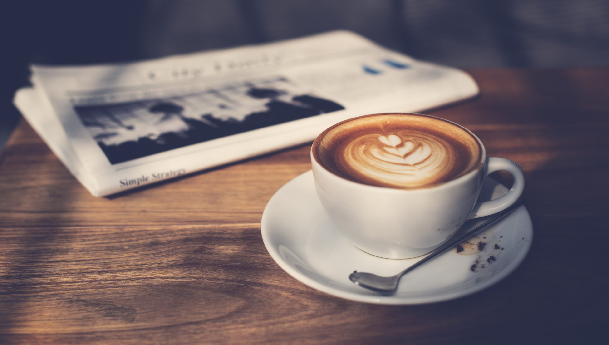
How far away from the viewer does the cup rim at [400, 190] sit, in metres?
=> 0.270
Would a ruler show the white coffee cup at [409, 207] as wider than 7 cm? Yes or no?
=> Yes
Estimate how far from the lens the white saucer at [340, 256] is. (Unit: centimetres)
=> 31.4
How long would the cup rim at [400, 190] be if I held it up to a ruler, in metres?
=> 0.093
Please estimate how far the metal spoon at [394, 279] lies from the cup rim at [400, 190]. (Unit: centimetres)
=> 5.1
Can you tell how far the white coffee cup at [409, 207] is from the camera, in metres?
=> 0.275
